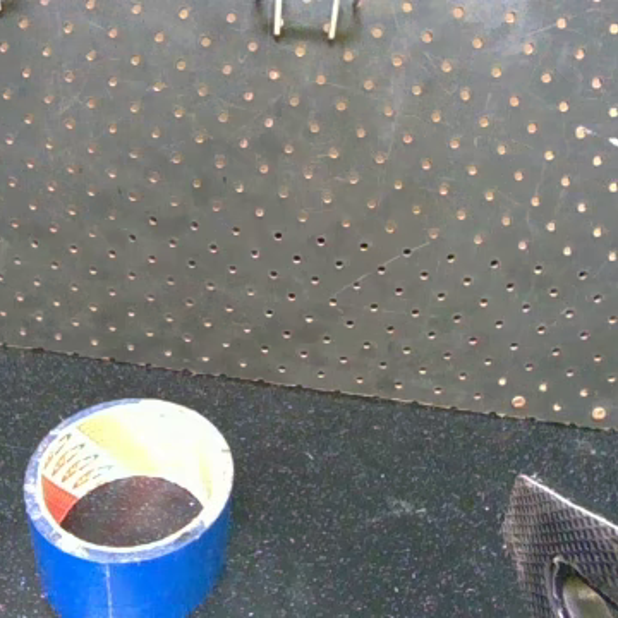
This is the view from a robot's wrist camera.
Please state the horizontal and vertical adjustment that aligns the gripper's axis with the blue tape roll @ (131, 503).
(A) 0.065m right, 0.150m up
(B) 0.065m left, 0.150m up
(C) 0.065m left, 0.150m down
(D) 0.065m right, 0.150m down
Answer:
(C)
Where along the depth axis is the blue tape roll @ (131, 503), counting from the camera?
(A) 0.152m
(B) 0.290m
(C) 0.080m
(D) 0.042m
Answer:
(B)
